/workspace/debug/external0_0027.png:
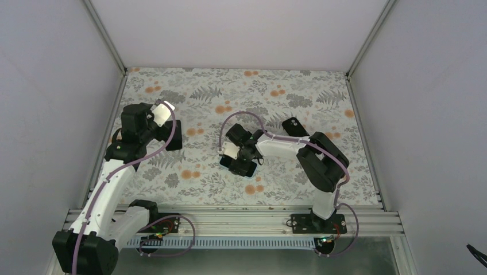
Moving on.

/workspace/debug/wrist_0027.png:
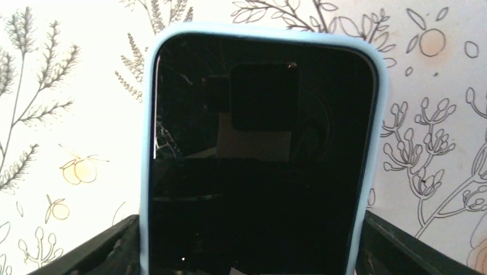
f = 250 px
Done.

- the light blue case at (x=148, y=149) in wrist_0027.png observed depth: 0.087m
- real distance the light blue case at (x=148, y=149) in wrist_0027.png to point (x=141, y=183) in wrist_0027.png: 0.014m
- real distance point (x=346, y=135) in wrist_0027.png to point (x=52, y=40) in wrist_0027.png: 0.104m
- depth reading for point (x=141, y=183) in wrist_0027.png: 0.091m
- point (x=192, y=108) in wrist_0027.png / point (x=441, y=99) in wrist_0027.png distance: 0.085m
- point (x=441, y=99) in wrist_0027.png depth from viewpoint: 0.083m
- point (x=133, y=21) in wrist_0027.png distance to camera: 0.080m
